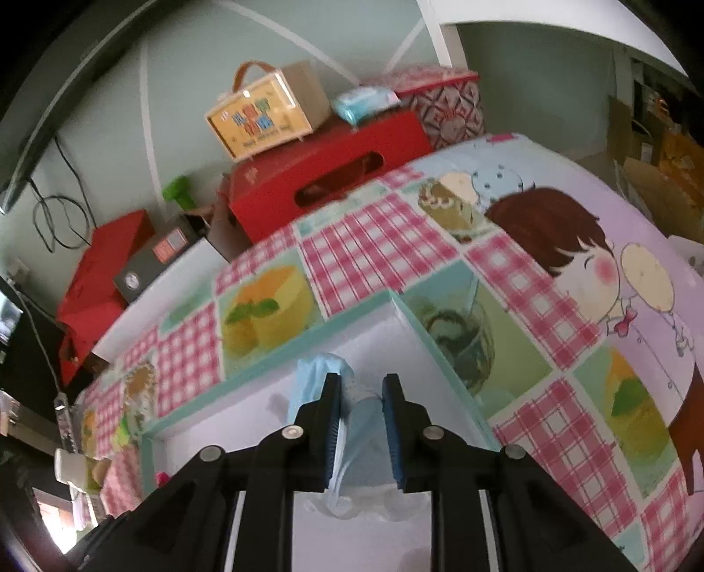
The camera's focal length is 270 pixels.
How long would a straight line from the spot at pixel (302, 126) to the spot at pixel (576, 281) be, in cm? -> About 44.4 centimeters, straight-line.
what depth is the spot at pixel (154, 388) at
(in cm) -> 26.5 centimeters or so.
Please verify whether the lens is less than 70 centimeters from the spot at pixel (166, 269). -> yes
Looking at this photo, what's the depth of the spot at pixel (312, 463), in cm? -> Roughly 6.9 centimeters.
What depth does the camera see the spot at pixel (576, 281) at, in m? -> I'd estimate 0.155 meters.
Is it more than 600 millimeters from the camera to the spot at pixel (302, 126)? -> no
